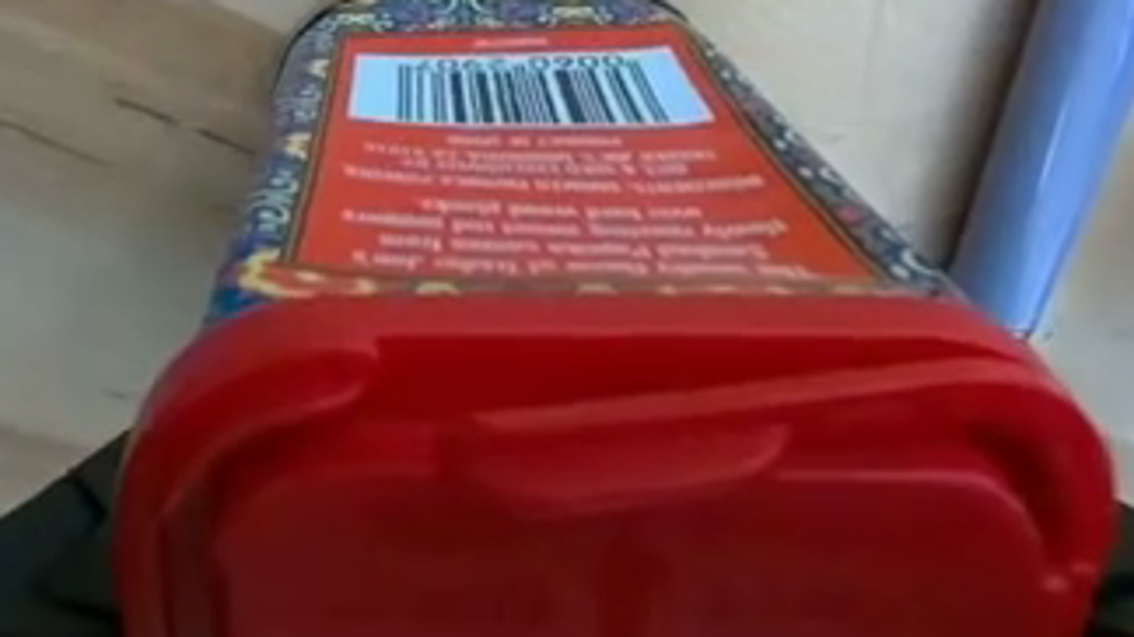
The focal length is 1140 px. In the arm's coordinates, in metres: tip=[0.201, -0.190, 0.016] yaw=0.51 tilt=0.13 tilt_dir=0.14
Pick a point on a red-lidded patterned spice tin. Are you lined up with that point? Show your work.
Red-lidded patterned spice tin: at (509, 201)
Going straight down, the gripper lands at: (470, 237)
Error right in the image ≈ -0.007 m, ignoring height (the point only appears right of the landing spot because of the viewpoint)
Error up in the image ≈ 0.032 m
Image right, in the arm's axes = (cos(yaw), sin(yaw)) = (cos(0.51), sin(0.51)) = (0.873, 0.488)
Image up, in the arm's axes = (-sin(yaw), cos(yaw)) = (-0.488, 0.873)
Move = error right * image right + error up * image up = -0.007 * (0.873, 0.488) + 0.032 * (-0.488, 0.873) = (-0.022, 0.025) m
New position = tip + move = (0.201, -0.190) + (-0.022, 0.025) = (0.179, -0.165) m
Length of the move = sqrt((-0.022)^2 + 0.025^2) = 0.033 m
Lined up (within 0.02 m)? 0.033 >= 0.02, so no
